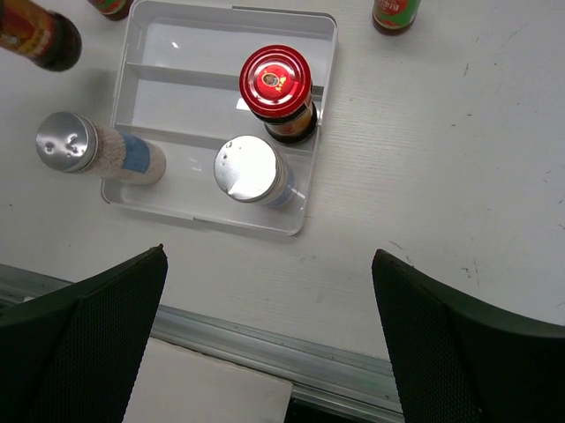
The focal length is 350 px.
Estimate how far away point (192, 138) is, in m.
0.47
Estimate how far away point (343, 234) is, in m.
0.44
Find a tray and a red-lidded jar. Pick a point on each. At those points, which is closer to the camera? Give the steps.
Tray: pixel (177, 99), depth ≈ 47.0 cm
Red-lidded jar: pixel (275, 78), depth ≈ 31.2 cm
Depths: 31.2 < 47.0
Closer: red-lidded jar
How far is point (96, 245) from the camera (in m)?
0.49
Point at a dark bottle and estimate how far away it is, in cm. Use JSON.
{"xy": [41, 35], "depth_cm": 35.9}
